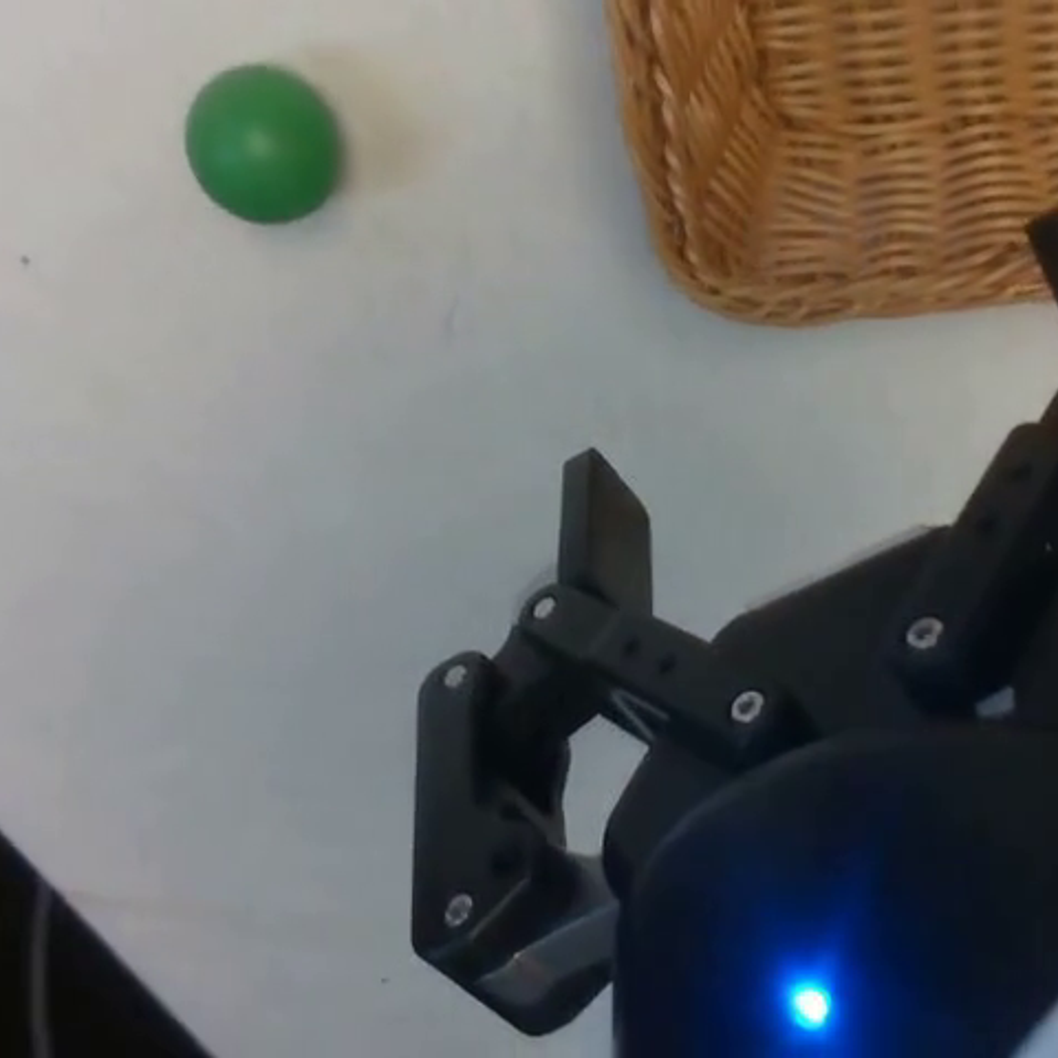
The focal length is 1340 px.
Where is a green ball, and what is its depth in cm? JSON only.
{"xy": [265, 144], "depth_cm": 37.5}
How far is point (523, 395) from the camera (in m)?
0.468
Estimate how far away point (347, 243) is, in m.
0.435
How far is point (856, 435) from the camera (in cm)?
47.3
